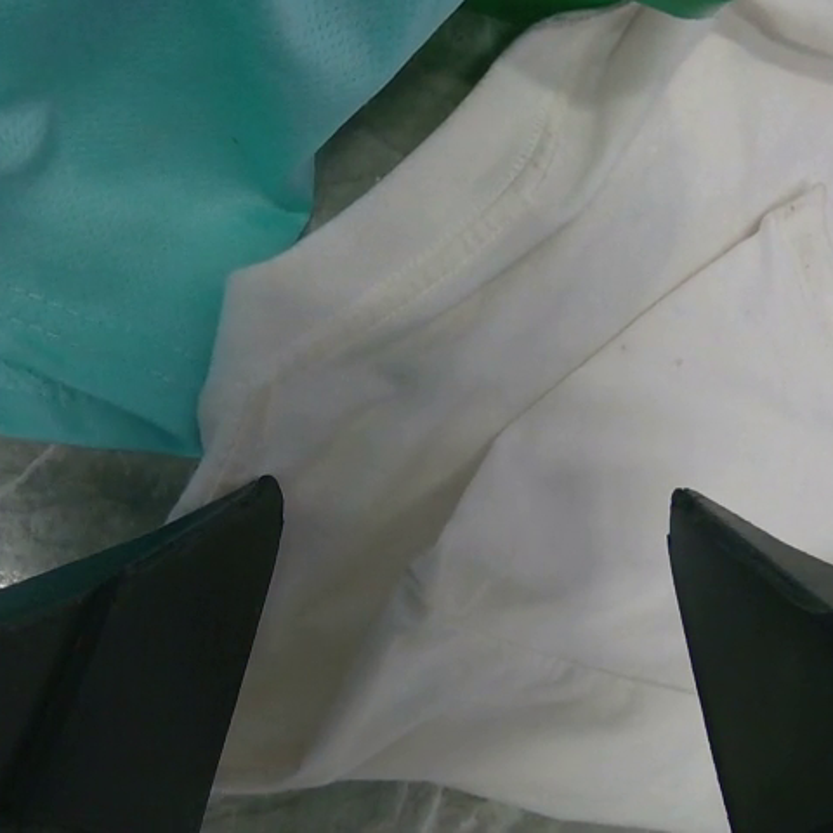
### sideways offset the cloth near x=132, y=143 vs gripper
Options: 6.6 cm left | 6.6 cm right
6.6 cm left

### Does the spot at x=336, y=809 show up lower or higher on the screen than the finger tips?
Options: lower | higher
lower

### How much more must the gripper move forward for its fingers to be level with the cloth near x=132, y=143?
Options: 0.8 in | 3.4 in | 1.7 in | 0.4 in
1.7 in

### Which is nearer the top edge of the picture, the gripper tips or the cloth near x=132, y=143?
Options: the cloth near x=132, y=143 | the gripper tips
the cloth near x=132, y=143

